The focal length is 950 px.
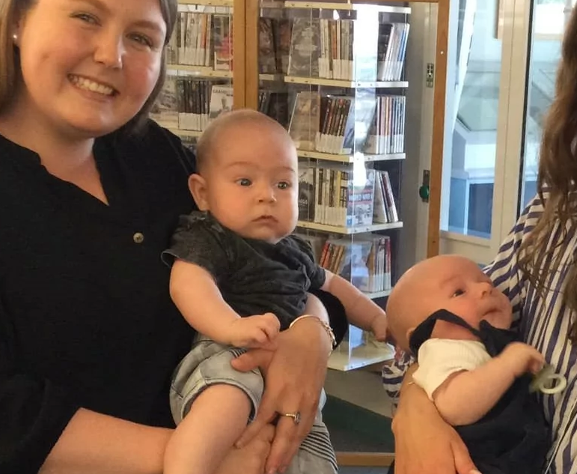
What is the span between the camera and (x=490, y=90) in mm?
4919

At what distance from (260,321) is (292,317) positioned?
17 centimetres

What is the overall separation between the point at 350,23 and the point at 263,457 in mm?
3048

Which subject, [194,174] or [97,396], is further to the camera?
[194,174]

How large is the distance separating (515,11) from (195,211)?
3418mm

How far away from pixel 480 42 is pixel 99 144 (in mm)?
3759

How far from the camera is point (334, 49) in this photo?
4.24 metres

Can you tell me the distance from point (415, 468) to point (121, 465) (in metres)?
0.42

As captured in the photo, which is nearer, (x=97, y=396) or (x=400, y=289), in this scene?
(x=97, y=396)

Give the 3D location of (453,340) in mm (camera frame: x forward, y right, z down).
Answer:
(1487, 262, 164)

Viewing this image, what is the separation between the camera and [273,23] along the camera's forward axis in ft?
14.3

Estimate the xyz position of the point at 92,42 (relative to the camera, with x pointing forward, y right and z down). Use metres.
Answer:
(1.37, -0.28, -0.28)

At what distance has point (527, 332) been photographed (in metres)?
1.49

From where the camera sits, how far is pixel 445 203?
513 centimetres

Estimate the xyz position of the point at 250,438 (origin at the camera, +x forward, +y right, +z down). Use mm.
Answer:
(1454, -57, 307)

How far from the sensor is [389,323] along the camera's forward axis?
1.67m

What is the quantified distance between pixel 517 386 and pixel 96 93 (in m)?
0.74

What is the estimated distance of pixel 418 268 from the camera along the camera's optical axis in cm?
164

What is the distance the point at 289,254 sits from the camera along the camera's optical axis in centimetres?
167

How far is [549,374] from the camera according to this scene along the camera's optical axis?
1356 millimetres

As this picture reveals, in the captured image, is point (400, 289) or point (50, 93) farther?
point (400, 289)
